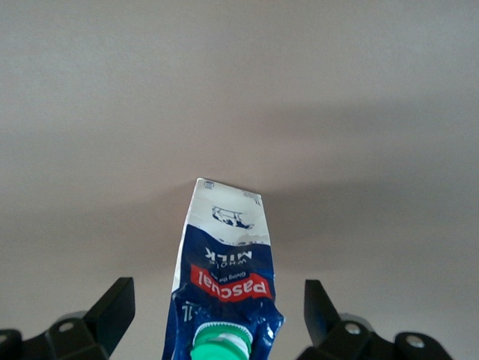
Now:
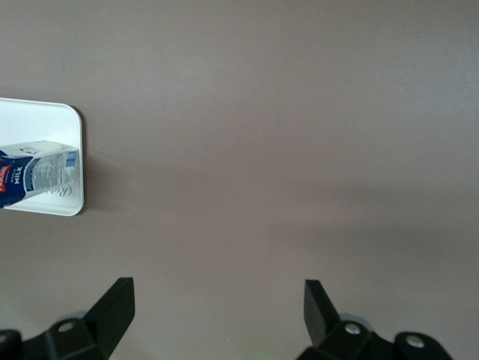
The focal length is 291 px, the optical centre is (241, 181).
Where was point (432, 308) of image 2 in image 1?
out of view
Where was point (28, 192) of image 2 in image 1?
out of view
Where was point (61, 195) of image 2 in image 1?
out of view
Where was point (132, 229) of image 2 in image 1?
hidden
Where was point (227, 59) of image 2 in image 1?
[126, 89]
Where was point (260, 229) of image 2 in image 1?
hidden
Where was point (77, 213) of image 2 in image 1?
out of view
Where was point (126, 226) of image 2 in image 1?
hidden
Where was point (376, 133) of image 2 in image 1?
[381, 178]
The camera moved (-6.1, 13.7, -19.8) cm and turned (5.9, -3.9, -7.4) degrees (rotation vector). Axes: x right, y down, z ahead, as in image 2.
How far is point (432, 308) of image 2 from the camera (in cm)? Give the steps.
In image 1: out of view, so can't triangulate
Depth ~ 57.8 cm
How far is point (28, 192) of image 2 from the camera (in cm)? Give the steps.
In image 1: out of view, so can't triangulate
Depth ~ 46.6 cm
